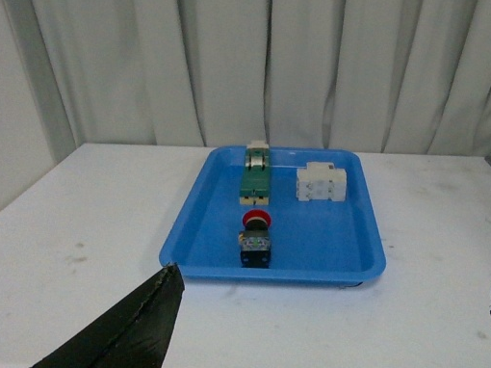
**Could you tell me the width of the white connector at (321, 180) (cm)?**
about 7.4 cm

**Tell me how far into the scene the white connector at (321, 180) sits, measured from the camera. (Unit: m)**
about 0.591 m

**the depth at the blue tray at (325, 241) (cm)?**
about 52.9 cm

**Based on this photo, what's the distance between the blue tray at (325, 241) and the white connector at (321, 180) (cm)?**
about 10.5 cm

